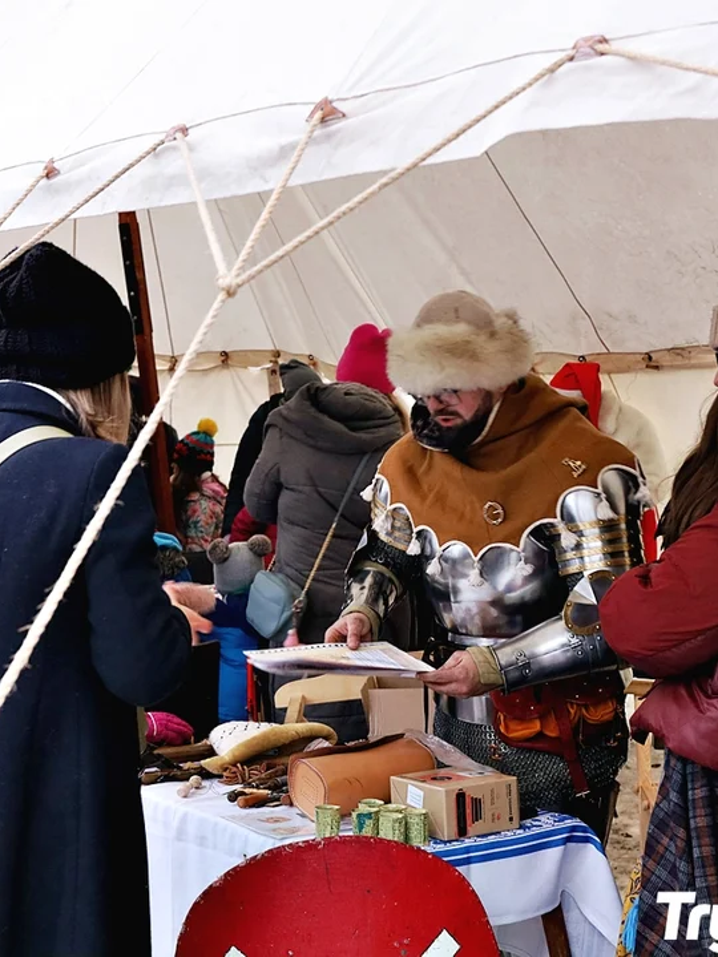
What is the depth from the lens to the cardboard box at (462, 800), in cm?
211.3
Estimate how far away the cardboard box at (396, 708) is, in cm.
260.4
